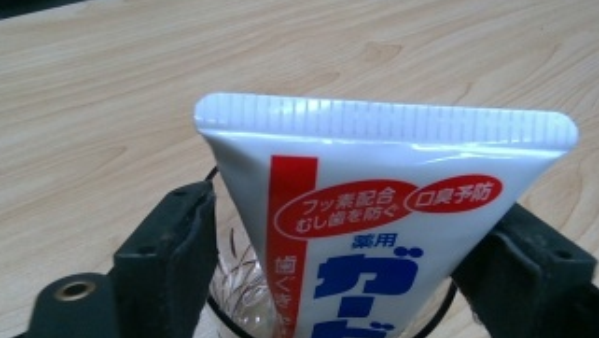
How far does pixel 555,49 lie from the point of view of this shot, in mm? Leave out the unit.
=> 355
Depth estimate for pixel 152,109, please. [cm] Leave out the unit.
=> 27.4
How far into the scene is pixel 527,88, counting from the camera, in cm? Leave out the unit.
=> 32.0
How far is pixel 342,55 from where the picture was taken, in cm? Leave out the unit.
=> 32.7
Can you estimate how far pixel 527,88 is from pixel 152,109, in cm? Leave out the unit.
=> 28.2
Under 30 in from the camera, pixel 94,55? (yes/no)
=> Yes.
